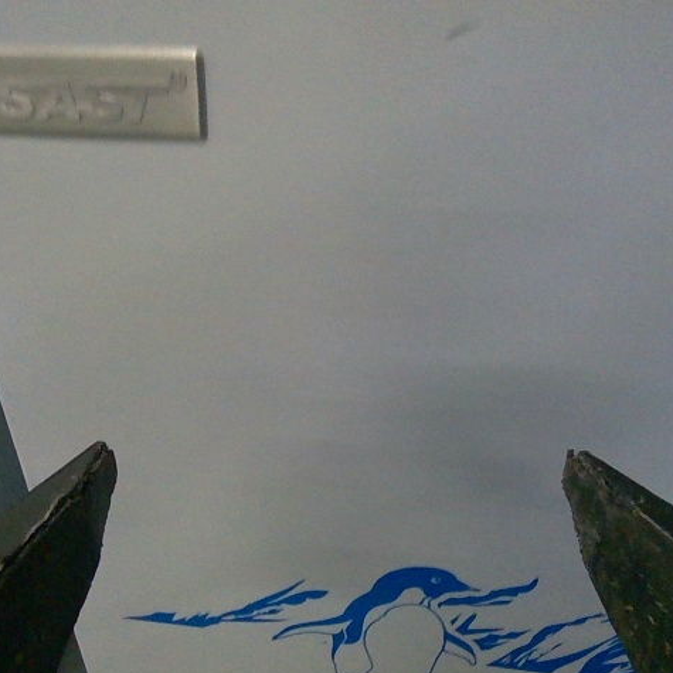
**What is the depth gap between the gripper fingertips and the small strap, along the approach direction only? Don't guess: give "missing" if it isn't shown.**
missing

**Is the fridge @ <376, 285> positioned less than 0.064m from the arm's fingertips? Don't guess: give "missing" if it isn't shown.**
No.

**Give a pixel on the embossed SAST badge, and its distance along the optical axis in meters. Don't guess: give "missing" if it isn't shown.**
<88, 91>, 0.189m

